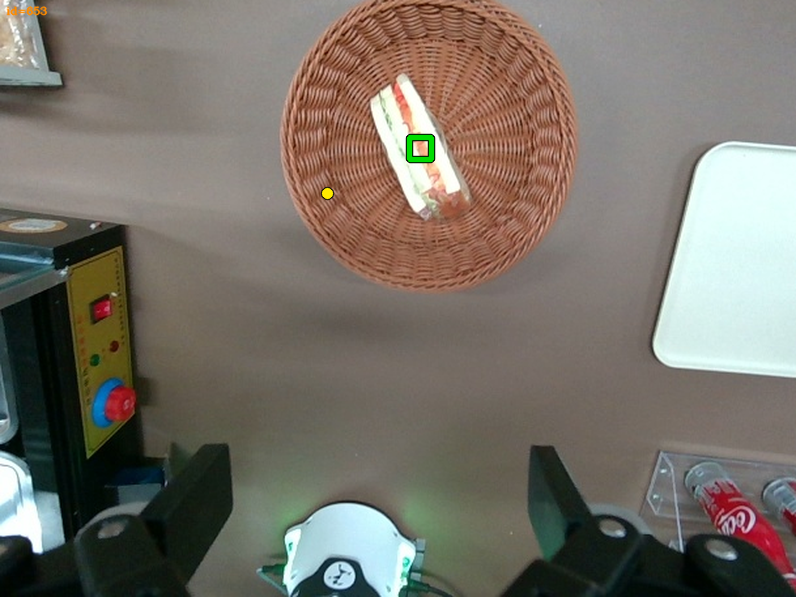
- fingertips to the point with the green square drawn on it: 13.7 inches
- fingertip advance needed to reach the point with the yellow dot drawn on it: 16.2 inches
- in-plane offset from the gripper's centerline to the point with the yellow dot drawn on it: 3.5 inches left, 3.6 inches up
